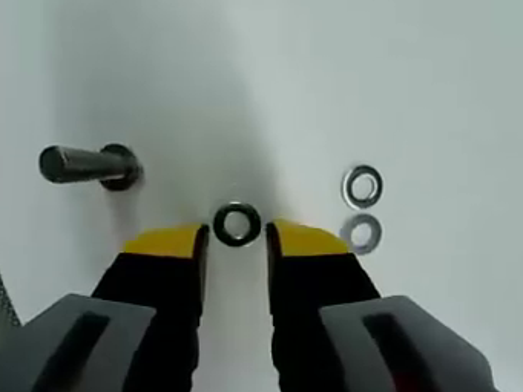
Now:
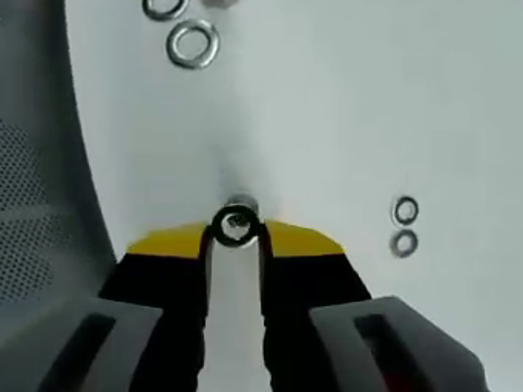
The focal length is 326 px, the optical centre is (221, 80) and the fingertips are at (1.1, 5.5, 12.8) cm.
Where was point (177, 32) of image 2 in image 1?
out of view
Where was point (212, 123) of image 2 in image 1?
[96, 46]
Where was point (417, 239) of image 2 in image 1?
[380, 228]
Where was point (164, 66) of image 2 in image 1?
out of view
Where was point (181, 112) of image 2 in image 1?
[63, 34]
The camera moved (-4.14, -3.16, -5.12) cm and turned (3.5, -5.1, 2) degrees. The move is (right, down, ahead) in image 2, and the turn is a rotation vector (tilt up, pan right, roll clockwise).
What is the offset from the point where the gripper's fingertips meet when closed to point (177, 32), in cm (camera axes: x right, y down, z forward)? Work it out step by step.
Match in image 1: out of view, so can't triangulate
Depth by eye: about 22.4 cm
Right of the camera = (x - centre x) * depth / focal length = (177 - 221) * 22.4 / 326 = -3.0 cm
Down from the camera = (y - centre y) * depth / focal length = (32 - 80) * 22.4 / 326 = -3.3 cm
Offset = (right, down, depth) - fingertips = (-3.0, -3.3, 22.4) - (1.1, 5.5, 12.8) = (-4.1, -8.8, 9.6) cm
If I closed now, would that point be between the fingertips? no
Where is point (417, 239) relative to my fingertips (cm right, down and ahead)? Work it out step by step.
Match in image 1: (380, 228)
Lens distortion: too large to triangulate
Depth by eye: about 16.5 cm
Right of the camera: about 12.7 cm
Down from the camera: about 10.4 cm
Offset = (right, down, depth) - fingertips = (12.7, 10.4, 16.5) - (1.1, 5.5, 12.8) = (11.6, 4.9, 3.7) cm
If I closed now, would that point be between the fingertips? no
